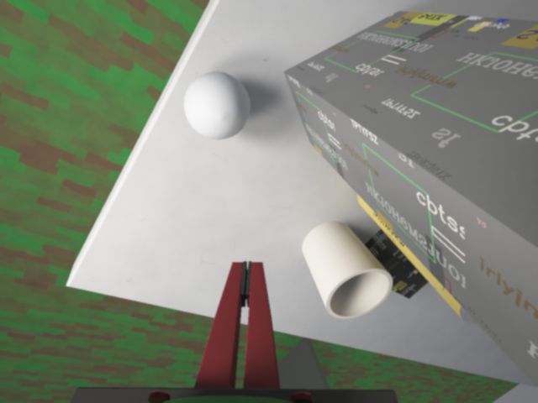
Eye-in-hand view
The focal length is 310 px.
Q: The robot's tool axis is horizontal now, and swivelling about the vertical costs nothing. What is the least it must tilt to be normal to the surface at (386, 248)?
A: About 0 deg.
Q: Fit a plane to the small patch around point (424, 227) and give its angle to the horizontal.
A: About 90 deg.
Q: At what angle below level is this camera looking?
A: About 54 deg.
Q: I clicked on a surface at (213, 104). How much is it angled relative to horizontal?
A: About 23 deg.
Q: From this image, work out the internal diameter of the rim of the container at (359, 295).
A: About 52 mm.
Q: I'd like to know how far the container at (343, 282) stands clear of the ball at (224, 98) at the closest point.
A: About 130 mm.
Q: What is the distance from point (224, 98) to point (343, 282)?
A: About 160 mm.
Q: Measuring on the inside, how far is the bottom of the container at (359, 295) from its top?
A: About 63 mm.
